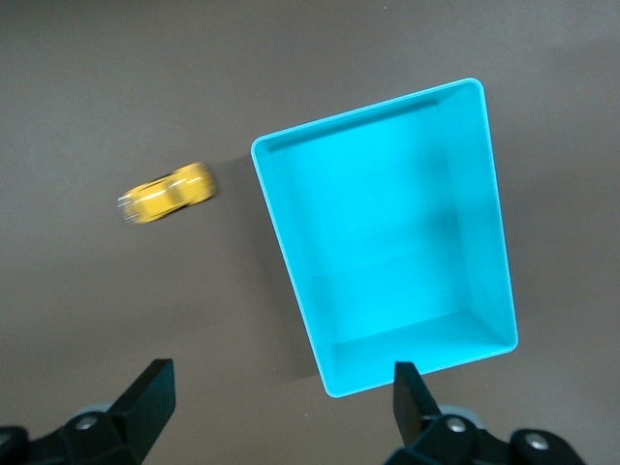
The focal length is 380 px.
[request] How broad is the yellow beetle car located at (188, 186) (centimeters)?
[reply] about 4.4 cm
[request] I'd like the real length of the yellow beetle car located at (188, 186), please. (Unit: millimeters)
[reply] about 124 mm
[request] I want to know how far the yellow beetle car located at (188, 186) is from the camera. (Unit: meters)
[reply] about 0.460 m
